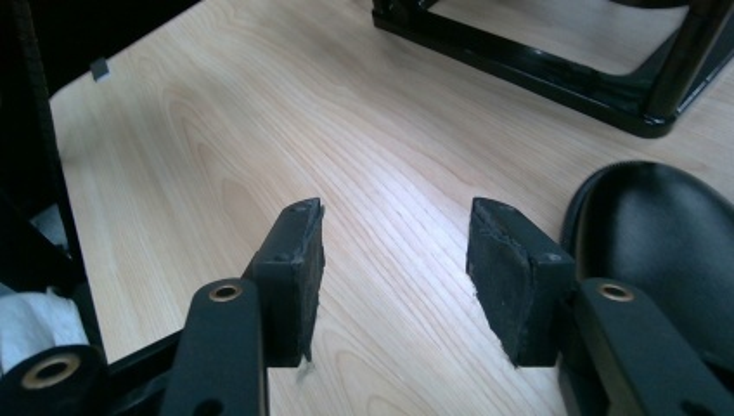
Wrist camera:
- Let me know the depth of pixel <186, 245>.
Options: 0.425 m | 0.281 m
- 0.281 m
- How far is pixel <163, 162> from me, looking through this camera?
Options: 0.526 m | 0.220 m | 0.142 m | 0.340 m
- 0.340 m
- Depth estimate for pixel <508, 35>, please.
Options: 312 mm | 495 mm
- 312 mm
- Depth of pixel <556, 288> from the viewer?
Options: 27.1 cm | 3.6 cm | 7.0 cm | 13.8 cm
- 7.0 cm
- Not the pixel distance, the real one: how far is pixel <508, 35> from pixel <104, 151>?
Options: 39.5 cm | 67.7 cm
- 39.5 cm
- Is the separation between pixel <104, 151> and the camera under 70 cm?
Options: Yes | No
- Yes
